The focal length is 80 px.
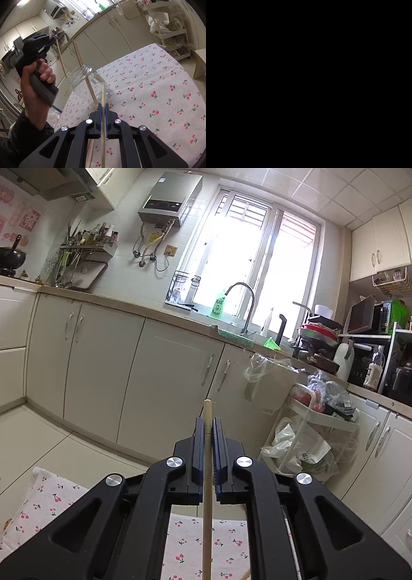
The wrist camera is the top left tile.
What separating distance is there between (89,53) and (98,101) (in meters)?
1.005

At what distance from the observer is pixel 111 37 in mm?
807

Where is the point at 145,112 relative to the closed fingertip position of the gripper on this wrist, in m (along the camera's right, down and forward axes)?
(0.083, 0.015, 0.006)

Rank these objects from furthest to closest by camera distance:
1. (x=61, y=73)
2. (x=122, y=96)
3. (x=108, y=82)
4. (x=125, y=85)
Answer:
(x=61, y=73) > (x=108, y=82) > (x=125, y=85) > (x=122, y=96)

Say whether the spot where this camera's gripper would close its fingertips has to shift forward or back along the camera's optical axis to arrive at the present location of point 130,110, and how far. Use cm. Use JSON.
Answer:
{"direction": "forward", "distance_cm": 3.4}

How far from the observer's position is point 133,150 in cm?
4.0

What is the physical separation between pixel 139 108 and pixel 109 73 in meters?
0.212

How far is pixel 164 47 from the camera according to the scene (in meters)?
0.261

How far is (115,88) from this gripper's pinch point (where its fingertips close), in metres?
0.127

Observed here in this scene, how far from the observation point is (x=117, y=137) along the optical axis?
0.066 meters

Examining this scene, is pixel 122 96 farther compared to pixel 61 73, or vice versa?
pixel 61 73

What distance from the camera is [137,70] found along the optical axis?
0.766 feet

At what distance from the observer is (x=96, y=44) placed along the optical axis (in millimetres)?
928

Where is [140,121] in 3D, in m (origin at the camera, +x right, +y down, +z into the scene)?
(0.071, 0.066, 0.131)

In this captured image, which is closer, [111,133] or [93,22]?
[111,133]

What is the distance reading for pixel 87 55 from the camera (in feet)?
3.570

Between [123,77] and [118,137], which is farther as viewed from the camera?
[123,77]

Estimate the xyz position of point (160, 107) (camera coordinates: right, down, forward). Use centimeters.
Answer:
(11.0, 3.9, 11.9)

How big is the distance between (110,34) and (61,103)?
1221 mm

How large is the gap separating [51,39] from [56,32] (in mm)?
1663

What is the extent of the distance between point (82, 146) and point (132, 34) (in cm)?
97.1

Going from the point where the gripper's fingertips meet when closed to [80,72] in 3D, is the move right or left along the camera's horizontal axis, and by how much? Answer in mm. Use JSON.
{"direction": "left", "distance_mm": 54}

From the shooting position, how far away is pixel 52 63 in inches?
44.57

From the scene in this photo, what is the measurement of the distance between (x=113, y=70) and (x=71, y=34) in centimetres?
163.7

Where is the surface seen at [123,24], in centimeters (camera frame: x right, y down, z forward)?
(21.6, -66.6, 64.4)

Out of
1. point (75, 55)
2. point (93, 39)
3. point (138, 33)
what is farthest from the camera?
point (75, 55)

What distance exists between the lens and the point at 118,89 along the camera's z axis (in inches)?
9.22
